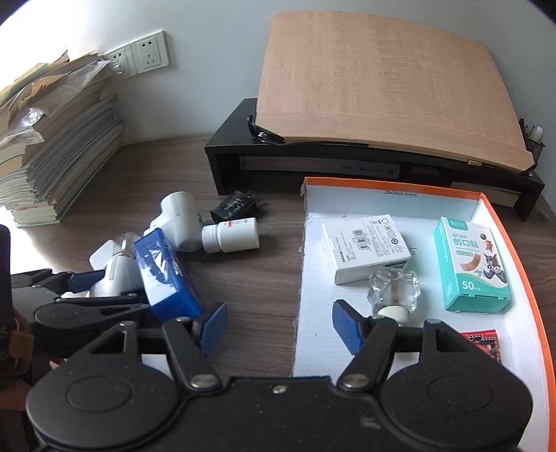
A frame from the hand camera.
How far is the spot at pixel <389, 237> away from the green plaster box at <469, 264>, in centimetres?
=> 8.8 centimetres
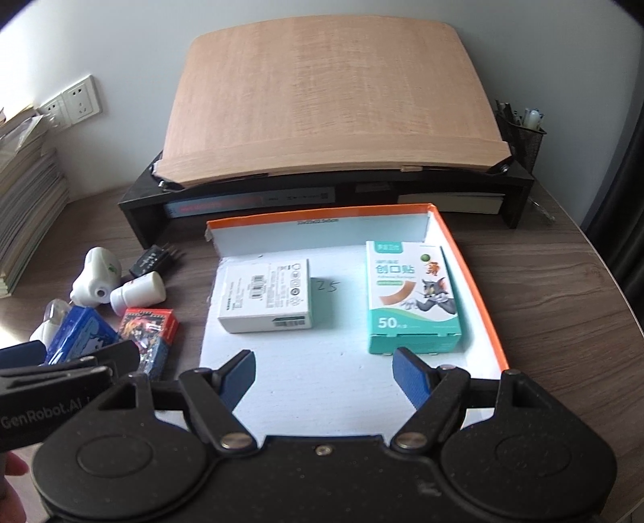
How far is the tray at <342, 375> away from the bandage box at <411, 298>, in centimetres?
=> 8.0 centimetres
